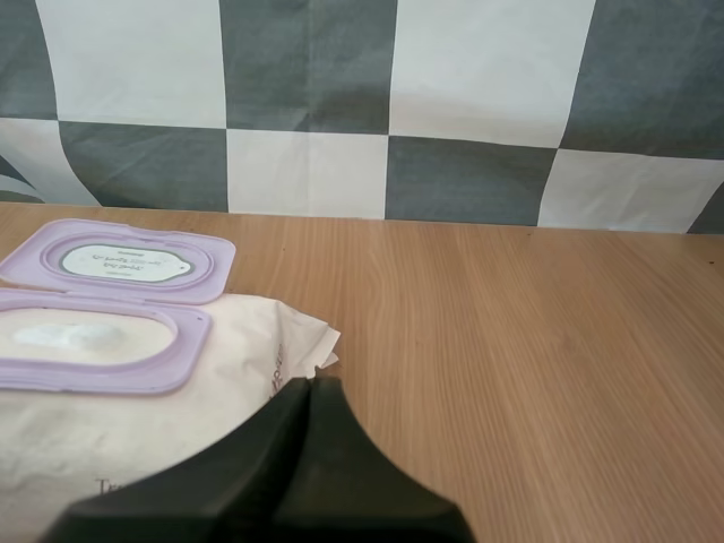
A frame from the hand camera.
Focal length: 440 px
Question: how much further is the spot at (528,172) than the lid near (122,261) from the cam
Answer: About 17.1 centimetres.

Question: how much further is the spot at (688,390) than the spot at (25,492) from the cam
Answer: About 12.4 centimetres.

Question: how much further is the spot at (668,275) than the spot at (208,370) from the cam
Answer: About 19.8 centimetres.

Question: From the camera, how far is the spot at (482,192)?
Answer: About 43.0 centimetres.

